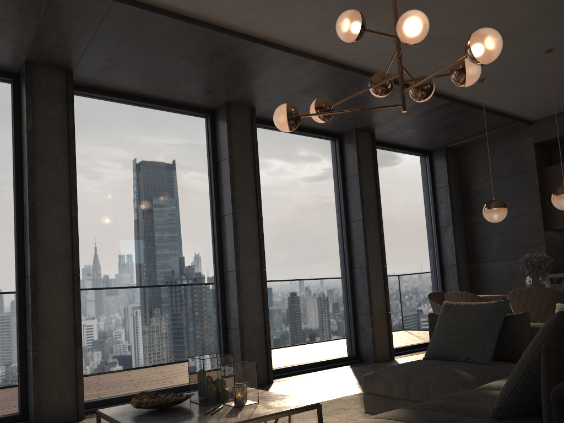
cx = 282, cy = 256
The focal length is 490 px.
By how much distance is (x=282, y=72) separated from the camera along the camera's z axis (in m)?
4.61

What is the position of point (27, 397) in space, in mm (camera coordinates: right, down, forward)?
(-2111, 1175, 4030)

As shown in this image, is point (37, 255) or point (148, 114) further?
point (148, 114)

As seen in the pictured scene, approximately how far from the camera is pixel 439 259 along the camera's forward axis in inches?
294

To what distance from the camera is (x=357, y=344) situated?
20.6 feet

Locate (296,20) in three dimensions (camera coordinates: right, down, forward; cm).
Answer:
(11, -186, 383)

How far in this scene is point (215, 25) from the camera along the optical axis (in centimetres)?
382

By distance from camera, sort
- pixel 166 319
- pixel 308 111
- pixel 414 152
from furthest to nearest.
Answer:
1. pixel 414 152
2. pixel 308 111
3. pixel 166 319

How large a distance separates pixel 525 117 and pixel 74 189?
5685 millimetres

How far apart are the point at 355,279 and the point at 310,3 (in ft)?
11.6

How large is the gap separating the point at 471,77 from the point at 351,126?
3237 mm

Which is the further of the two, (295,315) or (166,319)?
(295,315)

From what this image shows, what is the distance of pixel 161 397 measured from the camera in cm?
281

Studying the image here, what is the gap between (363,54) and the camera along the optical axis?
445 cm

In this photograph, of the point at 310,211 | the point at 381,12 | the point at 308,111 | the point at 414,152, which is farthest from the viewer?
the point at 414,152

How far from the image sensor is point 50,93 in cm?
418

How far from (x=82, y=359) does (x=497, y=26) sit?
449 centimetres

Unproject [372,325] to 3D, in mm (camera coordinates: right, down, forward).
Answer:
(1130, 868, 6106)

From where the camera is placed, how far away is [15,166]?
13.7ft

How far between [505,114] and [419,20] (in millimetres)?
4125

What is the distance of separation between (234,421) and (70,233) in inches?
103

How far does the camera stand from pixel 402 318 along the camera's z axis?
6899 mm
